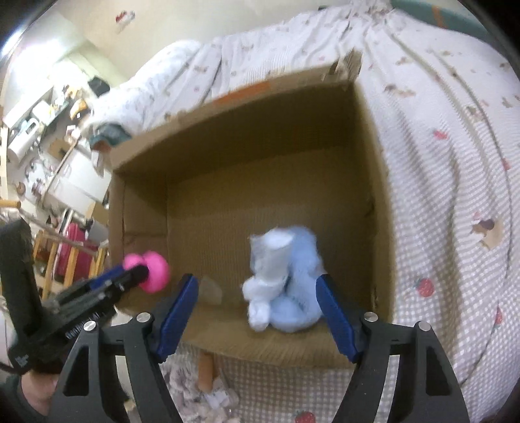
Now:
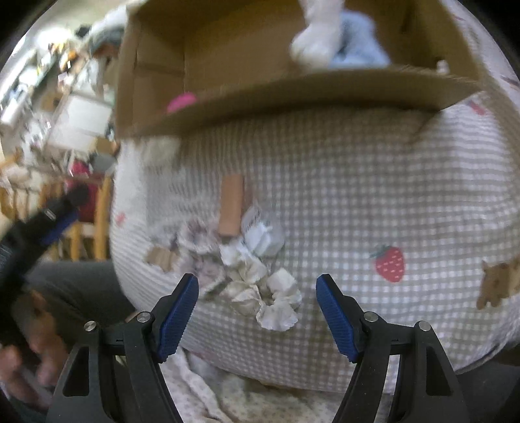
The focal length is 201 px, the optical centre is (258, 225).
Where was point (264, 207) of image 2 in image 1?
[226, 379]
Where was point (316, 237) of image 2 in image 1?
[258, 400]
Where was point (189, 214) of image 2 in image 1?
[178, 365]
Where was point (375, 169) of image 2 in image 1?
[300, 371]
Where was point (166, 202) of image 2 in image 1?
hidden
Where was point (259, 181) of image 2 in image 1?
[224, 363]
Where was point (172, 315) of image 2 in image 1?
on the gripper
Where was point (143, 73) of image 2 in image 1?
[131, 240]
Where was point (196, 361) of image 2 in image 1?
out of view
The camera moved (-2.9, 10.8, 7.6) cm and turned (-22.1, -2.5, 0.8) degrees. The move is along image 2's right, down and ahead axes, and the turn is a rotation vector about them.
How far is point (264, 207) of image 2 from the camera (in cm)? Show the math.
In image 1: (226, 379)
Lens distortion: too large to triangulate
Depth by eye ~ 15.0 cm
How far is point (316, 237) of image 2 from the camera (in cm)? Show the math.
In image 1: (258, 400)
Lens distortion: too large to triangulate
Depth by eye ~ 13.4 cm
